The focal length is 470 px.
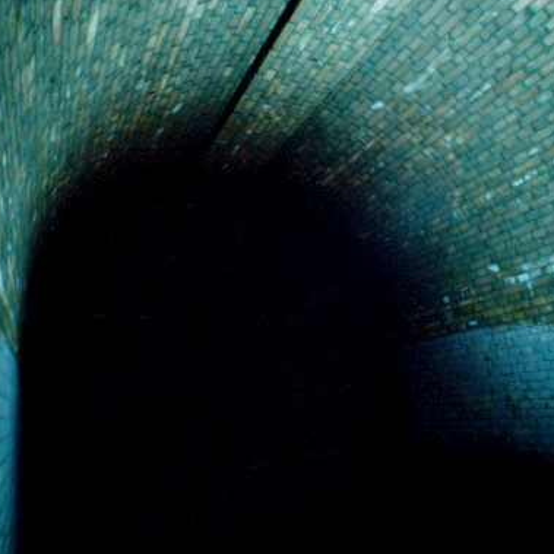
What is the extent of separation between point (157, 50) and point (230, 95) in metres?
1.32

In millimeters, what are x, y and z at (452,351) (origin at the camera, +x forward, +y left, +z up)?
(5584, -2170, -925)

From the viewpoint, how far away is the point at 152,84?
12.8ft

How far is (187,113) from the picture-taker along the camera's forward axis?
4.78m

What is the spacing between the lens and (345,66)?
4298mm

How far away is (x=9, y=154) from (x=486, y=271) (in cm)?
468

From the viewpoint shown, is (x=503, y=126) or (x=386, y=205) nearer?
(x=503, y=126)

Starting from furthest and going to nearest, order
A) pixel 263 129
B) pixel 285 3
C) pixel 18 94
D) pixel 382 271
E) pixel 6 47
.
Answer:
pixel 382 271
pixel 263 129
pixel 285 3
pixel 18 94
pixel 6 47

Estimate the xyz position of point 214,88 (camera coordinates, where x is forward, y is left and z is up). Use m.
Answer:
(4.53, 0.57, 1.75)

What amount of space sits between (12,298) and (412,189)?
437 cm

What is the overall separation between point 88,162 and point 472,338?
440 centimetres

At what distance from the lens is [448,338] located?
5.64 metres

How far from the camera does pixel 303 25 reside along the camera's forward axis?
12.4 feet

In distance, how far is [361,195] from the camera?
19.9 feet

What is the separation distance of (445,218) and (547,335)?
1708mm

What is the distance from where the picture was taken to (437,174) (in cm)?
514

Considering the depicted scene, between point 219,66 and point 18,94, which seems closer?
point 18,94

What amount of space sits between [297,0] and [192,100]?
4.64 ft

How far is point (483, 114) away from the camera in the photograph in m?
4.40

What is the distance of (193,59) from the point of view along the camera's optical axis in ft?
12.9

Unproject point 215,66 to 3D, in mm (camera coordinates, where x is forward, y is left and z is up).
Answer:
(4188, 512, 1804)

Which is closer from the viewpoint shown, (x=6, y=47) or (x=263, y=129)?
(x=6, y=47)

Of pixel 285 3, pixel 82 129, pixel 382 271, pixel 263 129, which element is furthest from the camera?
pixel 382 271
